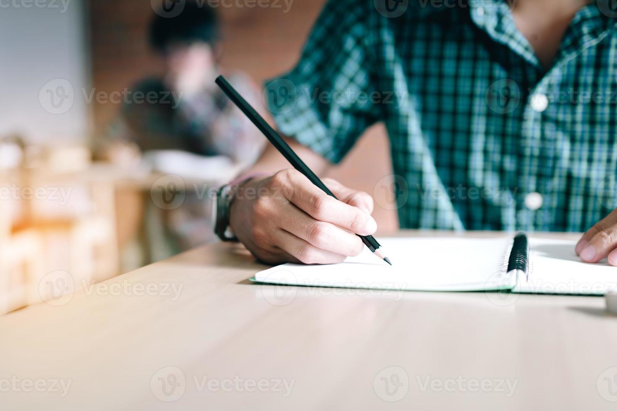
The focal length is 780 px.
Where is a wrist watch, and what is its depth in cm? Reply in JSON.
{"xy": [226, 206], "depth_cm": 59.8}
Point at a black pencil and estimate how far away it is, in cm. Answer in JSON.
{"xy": [287, 152], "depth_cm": 51.1}
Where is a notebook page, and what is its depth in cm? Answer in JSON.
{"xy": [410, 266], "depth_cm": 49.0}
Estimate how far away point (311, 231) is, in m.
0.485
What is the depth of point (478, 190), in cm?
76.5
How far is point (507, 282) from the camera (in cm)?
43.3
